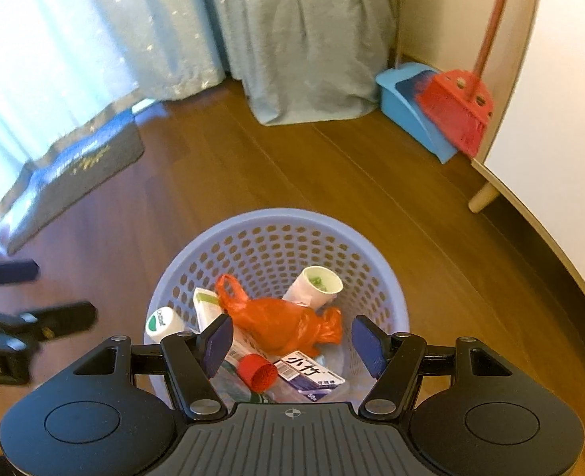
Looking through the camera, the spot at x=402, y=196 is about 0.572 m away.
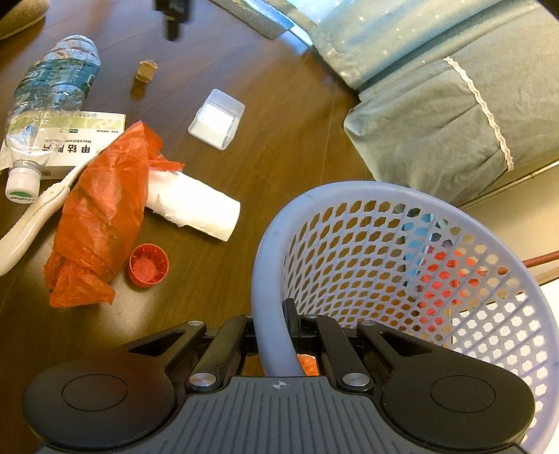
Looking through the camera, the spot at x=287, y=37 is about 0.618 m away.
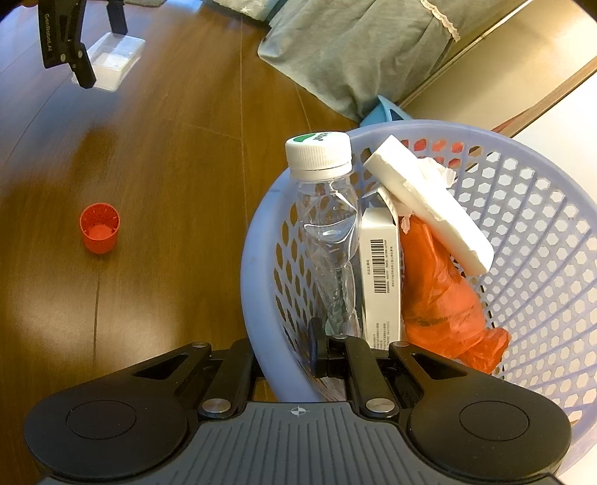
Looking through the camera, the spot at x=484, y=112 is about 0.591 m away.
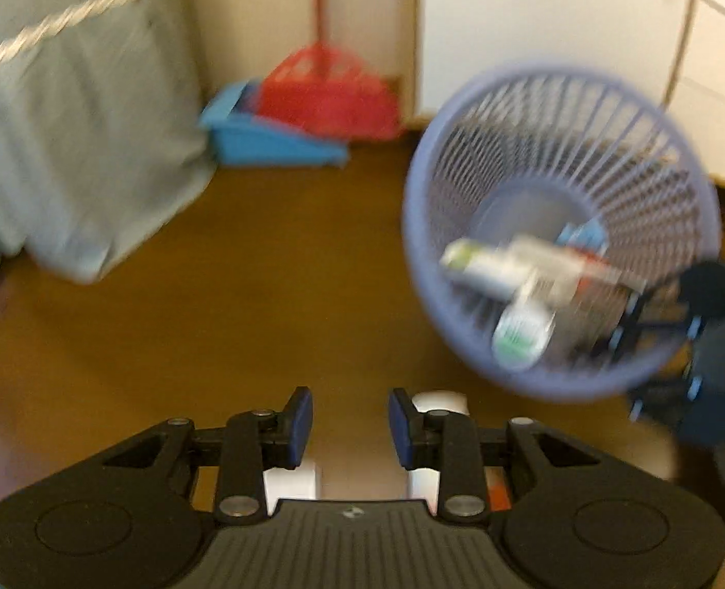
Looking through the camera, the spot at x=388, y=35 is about 0.647 m away.
